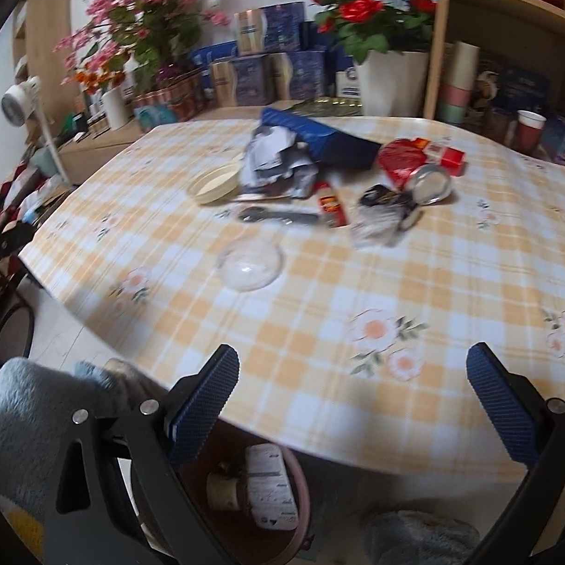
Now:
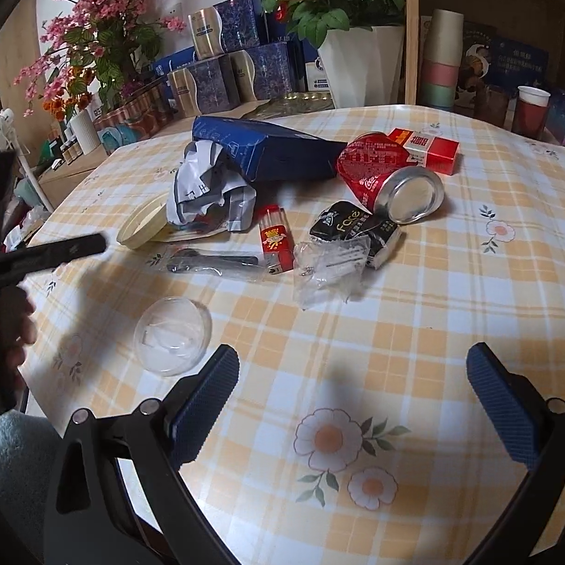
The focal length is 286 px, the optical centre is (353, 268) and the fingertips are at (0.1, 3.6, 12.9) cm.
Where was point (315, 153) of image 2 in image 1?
[362, 148]
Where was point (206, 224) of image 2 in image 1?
[270, 191]
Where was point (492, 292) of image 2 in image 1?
[483, 253]
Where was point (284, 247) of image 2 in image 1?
[338, 210]
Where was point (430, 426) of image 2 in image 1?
[442, 325]
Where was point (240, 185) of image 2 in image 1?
[305, 163]
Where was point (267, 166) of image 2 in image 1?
[329, 152]
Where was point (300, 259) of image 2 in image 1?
[352, 218]
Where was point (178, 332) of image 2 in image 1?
[254, 261]
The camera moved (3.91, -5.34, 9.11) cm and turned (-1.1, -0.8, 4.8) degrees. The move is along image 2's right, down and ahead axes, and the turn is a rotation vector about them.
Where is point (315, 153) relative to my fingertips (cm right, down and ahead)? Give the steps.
Same point in image 1: (362, 148)
Lens distortion: small
With the camera's turn undone = (362, 148) rotated by (1.1, 0.8, -4.8) degrees = (356, 141)
Shift in x = 356 - 315 = 41 px
Pixels from centre = 356 - 353 = 3 px
Depth = (focal length × move right - pixels from centre × move ahead) / shift = (286 × 3.91 - 3 × 9.11) / 41 = (1118.26 - 27.33) / 41 = 1090.93 / 41 = 26.6 cm
Right of the camera ≈ -3.8 cm
Down from the camera ≈ -11.4 cm
From the fingertips = (right, down, depth) - fingertips = (-3.8, -11.4, 26.6) - (0.1, 3.6, 12.9) = (-3.9, -15.0, 13.7) cm
Between the fingers? no
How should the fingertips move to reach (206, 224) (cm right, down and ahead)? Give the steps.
Same point in image 1: (270, 191)
Lens distortion: too large to triangulate
Depth ≈ 25.6 cm
Right of the camera ≈ -14.7 cm
Down from the camera ≈ -4.4 cm
From the fingertips = (right, down, depth) - fingertips = (-14.7, -4.4, 25.6) - (0.1, 3.6, 12.9) = (-14.8, -8.0, 12.7) cm
Between the fingers? no
